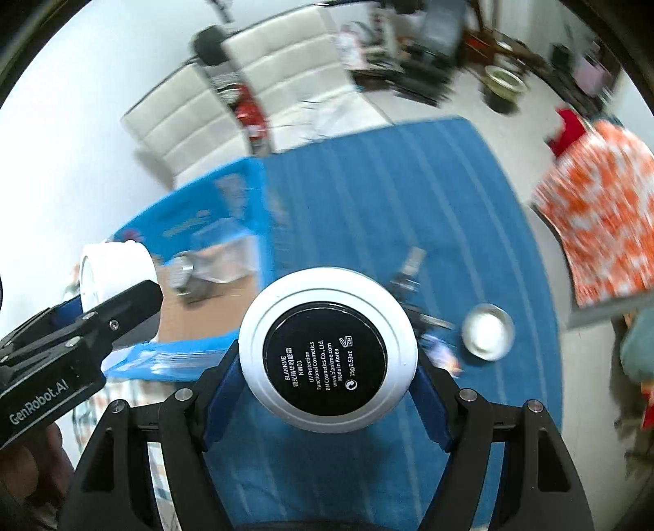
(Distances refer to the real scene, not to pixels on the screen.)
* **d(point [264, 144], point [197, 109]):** 34 centimeters
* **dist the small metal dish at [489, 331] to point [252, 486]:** 42 centimeters
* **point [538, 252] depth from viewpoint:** 28 centimeters
